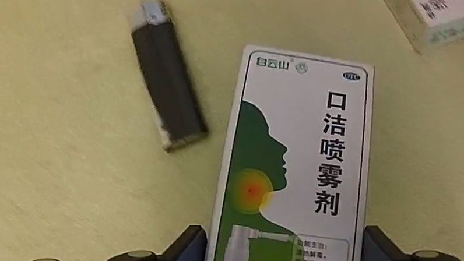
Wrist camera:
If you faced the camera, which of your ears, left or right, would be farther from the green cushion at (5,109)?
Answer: Left
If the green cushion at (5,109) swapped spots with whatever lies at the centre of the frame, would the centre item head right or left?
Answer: Left
